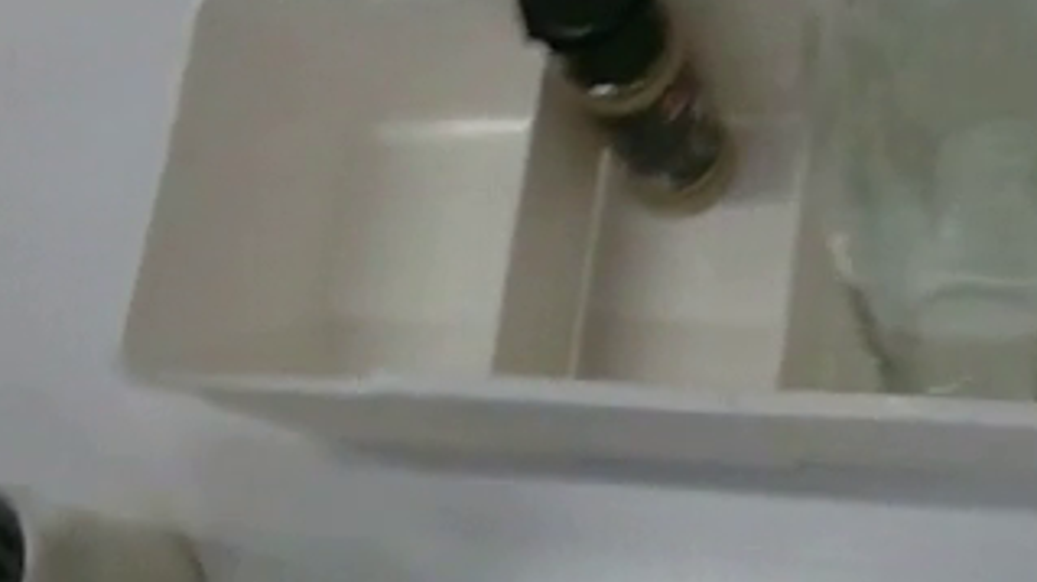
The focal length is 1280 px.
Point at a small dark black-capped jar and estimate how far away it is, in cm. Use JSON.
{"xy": [593, 11], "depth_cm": 34.2}
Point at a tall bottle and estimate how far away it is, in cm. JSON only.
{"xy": [967, 47], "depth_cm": 20.1}
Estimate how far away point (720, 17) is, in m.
0.39
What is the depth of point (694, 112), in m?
0.40
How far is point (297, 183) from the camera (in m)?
0.46
